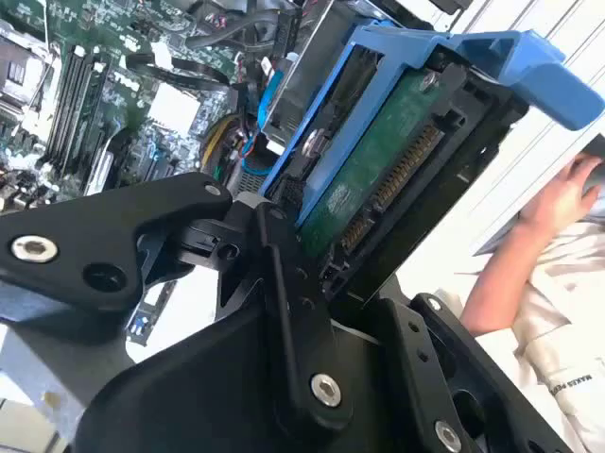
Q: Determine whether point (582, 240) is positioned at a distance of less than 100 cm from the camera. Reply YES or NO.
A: YES
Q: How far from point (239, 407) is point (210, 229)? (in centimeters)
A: approx. 5.4 cm
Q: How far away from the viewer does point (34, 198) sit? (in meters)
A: approx. 0.451 m
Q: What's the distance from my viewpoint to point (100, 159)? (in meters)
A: approx. 0.367 m
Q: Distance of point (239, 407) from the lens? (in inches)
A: approx. 2.4 in
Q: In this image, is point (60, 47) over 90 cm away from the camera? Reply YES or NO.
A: NO
